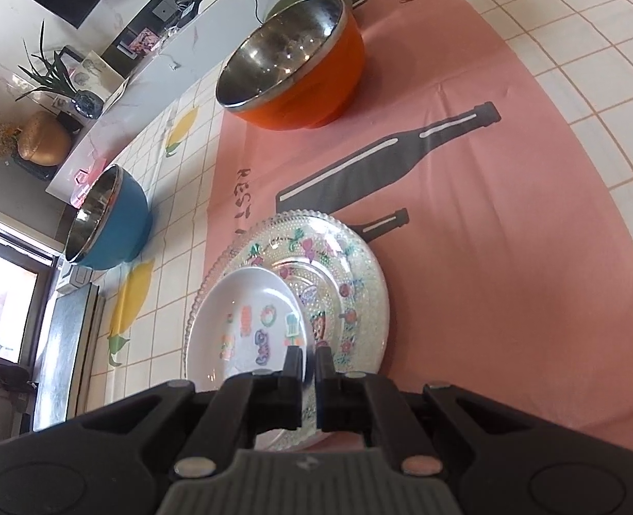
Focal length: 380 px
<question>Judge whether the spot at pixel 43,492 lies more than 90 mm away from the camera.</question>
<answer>Nope</answer>
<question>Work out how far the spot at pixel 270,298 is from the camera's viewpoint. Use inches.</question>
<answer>7 in</answer>
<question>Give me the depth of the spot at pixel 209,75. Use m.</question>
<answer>0.52 m</answer>
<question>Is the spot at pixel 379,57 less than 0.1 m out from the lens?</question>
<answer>Nope</answer>
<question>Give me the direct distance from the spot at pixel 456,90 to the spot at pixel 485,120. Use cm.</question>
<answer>4 cm</answer>
